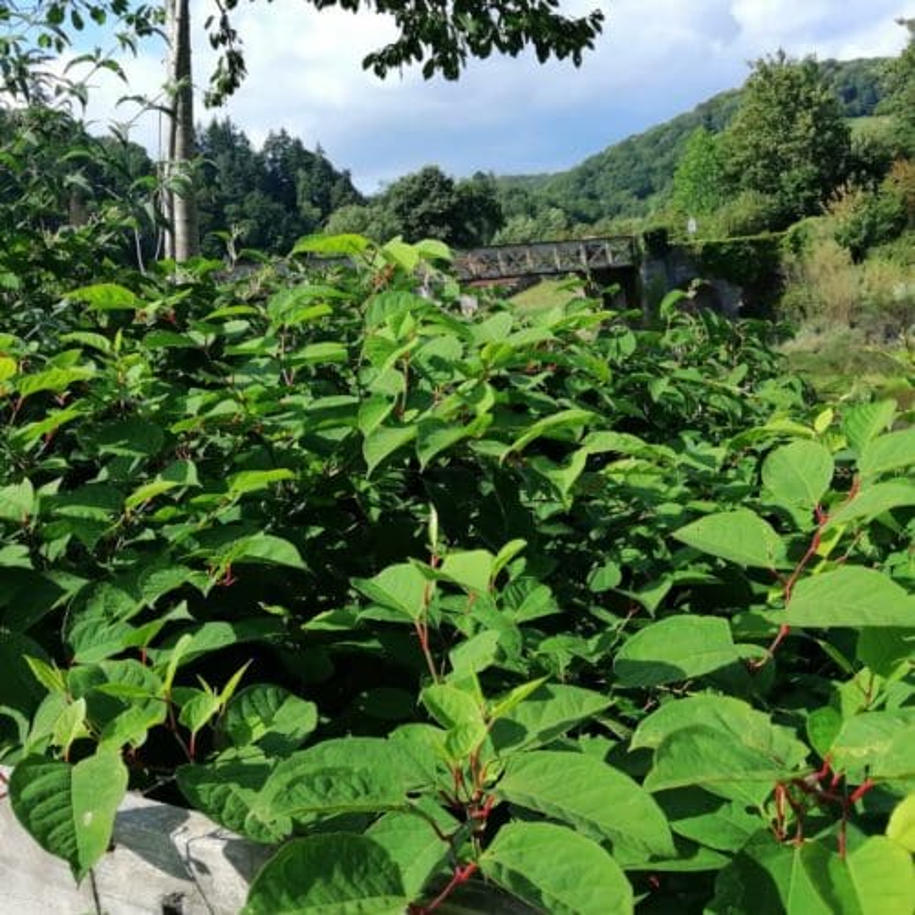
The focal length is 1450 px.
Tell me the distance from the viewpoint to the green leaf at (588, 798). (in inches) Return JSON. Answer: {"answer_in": 36.9}
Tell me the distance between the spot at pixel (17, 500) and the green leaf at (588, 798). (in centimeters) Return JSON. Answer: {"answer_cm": 42.4}
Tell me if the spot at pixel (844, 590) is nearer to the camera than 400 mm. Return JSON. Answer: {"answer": false}
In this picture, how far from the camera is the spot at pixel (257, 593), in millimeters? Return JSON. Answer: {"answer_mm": 968}
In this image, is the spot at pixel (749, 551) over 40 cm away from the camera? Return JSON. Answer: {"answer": true}
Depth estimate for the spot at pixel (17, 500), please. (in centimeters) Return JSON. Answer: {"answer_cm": 96.3}
